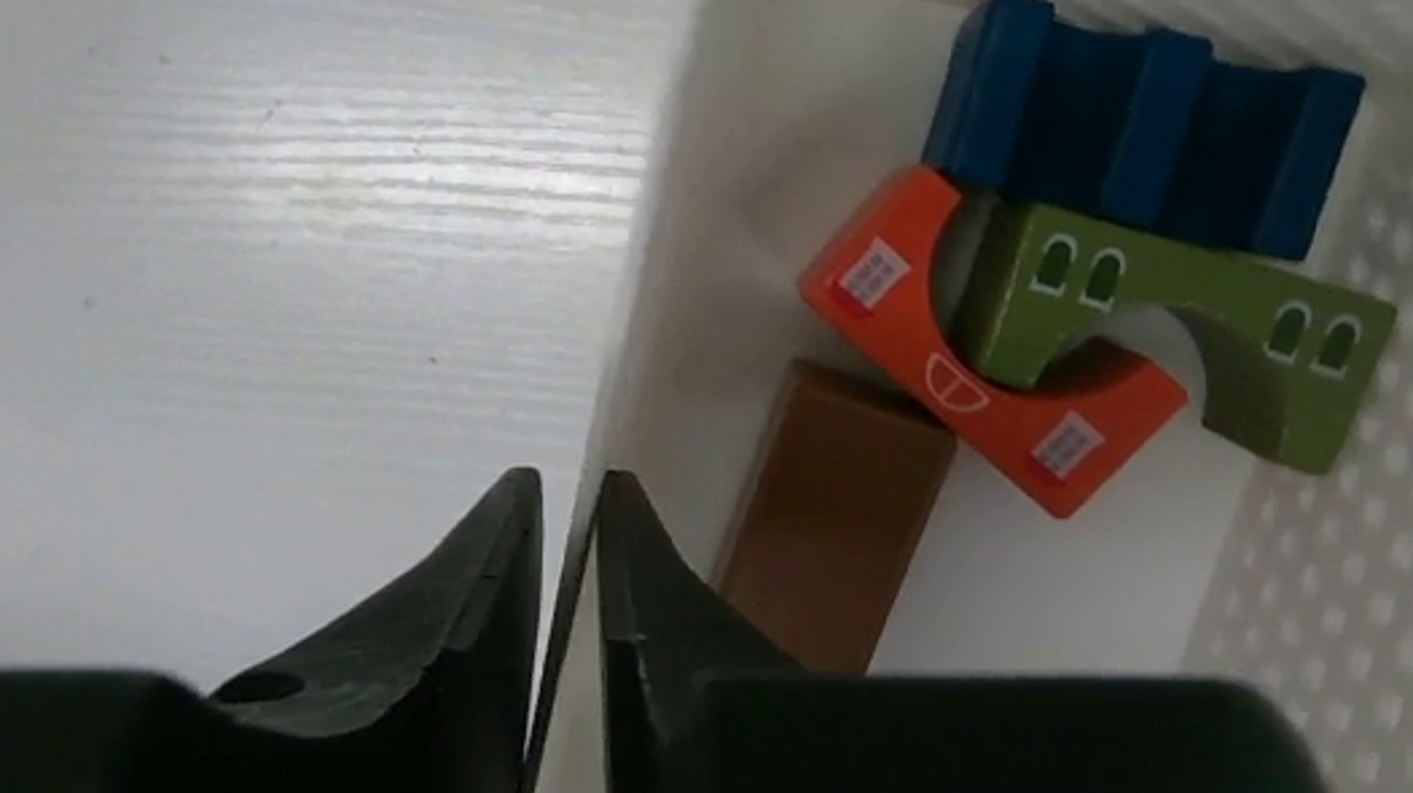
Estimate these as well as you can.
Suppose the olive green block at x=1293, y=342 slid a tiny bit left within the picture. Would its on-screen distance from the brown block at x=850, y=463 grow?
no
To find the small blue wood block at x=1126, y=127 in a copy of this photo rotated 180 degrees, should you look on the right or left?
left
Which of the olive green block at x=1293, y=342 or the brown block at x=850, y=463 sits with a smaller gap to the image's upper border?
the olive green block
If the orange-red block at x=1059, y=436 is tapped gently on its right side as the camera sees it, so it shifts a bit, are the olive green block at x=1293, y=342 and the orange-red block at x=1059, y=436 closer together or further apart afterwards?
further apart
